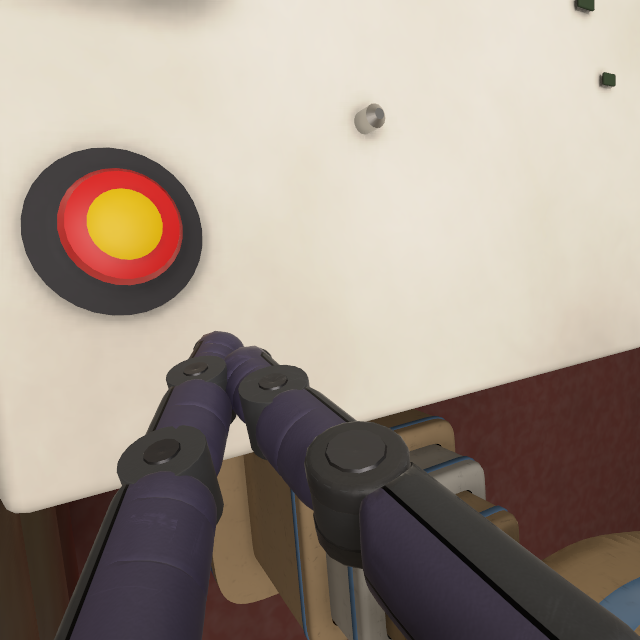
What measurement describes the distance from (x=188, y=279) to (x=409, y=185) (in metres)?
0.250

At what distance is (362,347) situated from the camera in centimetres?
44.8

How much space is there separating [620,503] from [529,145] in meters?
2.134

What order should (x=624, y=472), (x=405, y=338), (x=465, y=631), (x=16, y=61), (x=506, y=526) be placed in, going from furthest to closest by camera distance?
(x=624, y=472), (x=506, y=526), (x=405, y=338), (x=16, y=61), (x=465, y=631)

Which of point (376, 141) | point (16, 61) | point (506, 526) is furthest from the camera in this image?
point (506, 526)

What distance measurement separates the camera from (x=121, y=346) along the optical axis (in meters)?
0.343

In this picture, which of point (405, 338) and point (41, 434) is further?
point (405, 338)

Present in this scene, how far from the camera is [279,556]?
2.691 ft

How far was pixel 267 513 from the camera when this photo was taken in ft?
2.795

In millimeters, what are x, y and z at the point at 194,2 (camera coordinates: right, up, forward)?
(-99, 250, 353)

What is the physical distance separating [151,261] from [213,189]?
0.345 feet

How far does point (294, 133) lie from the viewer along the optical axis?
400 mm

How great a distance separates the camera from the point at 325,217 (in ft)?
1.377

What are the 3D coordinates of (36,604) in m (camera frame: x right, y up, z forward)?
(-0.339, -0.340, 0.536)

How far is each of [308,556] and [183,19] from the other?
28.13 inches

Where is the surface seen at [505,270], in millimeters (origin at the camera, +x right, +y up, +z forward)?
(223, 60, 540)

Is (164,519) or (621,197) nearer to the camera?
(164,519)

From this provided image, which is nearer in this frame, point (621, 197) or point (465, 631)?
point (465, 631)

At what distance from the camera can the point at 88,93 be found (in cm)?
32.2

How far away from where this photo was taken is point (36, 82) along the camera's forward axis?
0.307 meters

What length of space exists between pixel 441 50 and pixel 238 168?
0.269 metres

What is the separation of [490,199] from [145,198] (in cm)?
39.3

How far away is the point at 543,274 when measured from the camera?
57.4cm
